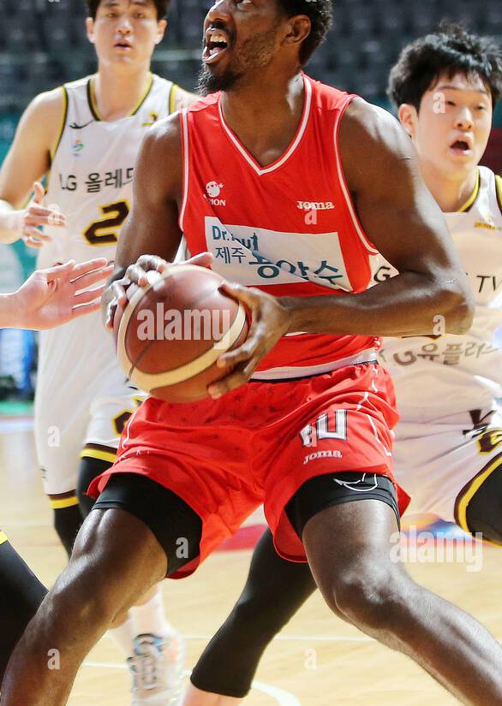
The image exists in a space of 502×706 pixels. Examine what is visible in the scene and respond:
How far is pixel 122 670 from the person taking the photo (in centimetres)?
604

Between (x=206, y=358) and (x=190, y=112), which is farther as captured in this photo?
(x=190, y=112)

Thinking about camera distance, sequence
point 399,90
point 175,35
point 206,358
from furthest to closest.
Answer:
point 175,35
point 399,90
point 206,358

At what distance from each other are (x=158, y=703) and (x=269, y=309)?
7.48 feet

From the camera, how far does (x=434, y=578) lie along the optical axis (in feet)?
24.7

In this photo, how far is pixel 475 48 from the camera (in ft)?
16.0

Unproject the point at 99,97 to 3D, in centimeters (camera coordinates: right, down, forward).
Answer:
(-60, -101, 596)

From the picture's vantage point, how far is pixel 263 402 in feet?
12.0

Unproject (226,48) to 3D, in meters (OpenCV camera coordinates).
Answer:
(-0.06, -0.75, 3.74)

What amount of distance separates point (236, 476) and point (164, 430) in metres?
0.21

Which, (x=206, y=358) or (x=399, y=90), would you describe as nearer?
(x=206, y=358)

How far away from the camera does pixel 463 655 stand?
3.10 metres

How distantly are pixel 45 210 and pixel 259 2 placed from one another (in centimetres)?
148

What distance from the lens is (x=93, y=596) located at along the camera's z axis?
3.30 m

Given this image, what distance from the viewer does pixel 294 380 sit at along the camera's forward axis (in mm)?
3674

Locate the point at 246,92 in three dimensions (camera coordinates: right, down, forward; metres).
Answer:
(-0.01, -0.65, 3.80)

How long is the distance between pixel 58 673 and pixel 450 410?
1.95m

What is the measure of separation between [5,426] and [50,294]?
11.2 meters

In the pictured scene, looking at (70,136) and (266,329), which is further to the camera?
(70,136)

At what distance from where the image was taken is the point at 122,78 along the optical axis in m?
5.93

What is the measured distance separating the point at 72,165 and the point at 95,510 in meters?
2.57

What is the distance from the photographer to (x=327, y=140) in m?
3.64

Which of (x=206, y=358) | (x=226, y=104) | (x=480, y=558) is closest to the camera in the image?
(x=206, y=358)
